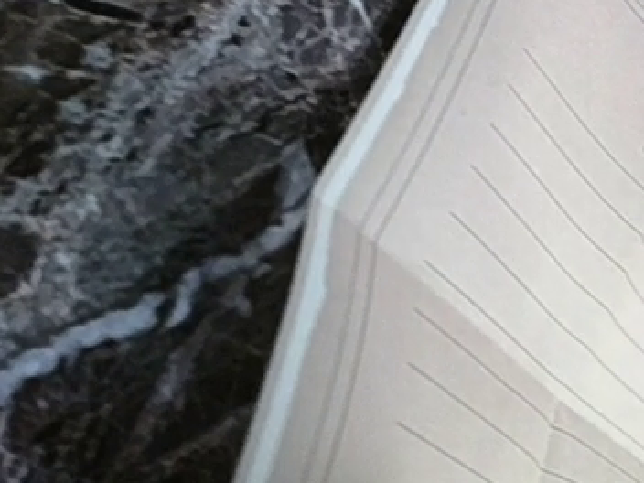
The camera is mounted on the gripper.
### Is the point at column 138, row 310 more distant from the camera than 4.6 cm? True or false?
true

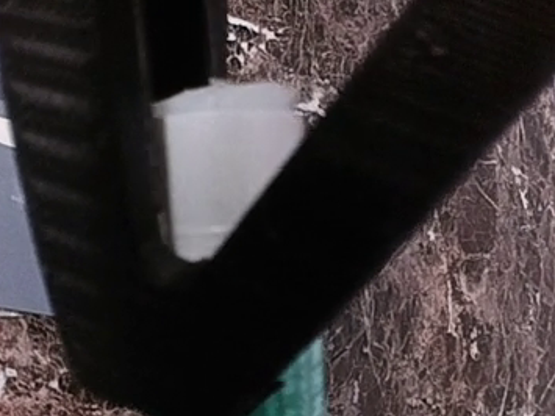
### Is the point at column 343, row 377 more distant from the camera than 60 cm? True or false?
false

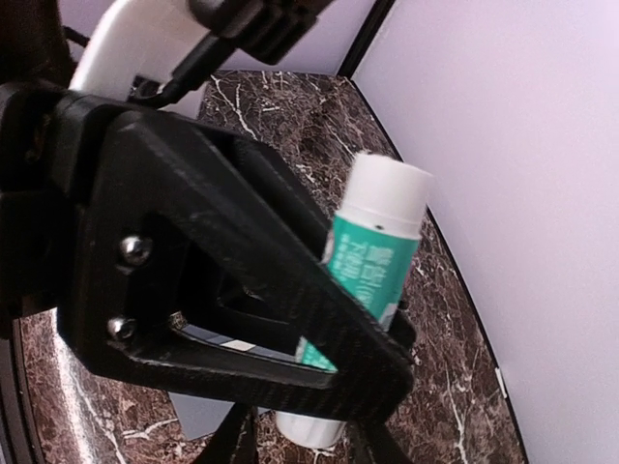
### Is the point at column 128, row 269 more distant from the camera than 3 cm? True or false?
true

